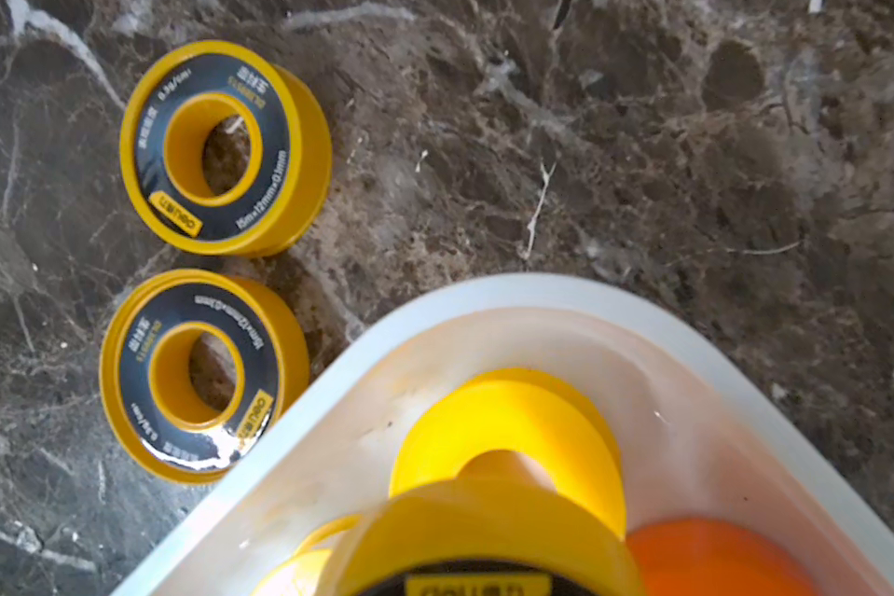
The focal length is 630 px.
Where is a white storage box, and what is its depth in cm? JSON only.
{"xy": [455, 336], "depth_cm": 12.4}
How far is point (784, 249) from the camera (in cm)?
16.7
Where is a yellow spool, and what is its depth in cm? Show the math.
Pixel: (511, 409)
Opposite edges: (415, 424), (620, 462)
Size in pixels = √((620 − 415)² + (462 − 424)²) = 208 px
Real size ≈ 5.0 cm
Distance from the camera = focal length × real size / size in pixels = 630 × 5.0 / 208 = 15.1 cm
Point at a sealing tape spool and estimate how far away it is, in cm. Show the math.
Pixel: (213, 83)
Opposite edges: (119, 145), (331, 151)
Size in pixels = √((331 − 119)² + (151 − 145)²) = 212 px
Real size ≈ 5.9 cm
Distance from the camera = focal length × real size / size in pixels = 630 × 5.9 / 212 = 17.5 cm
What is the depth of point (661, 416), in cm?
16.8
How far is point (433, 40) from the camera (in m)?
0.180
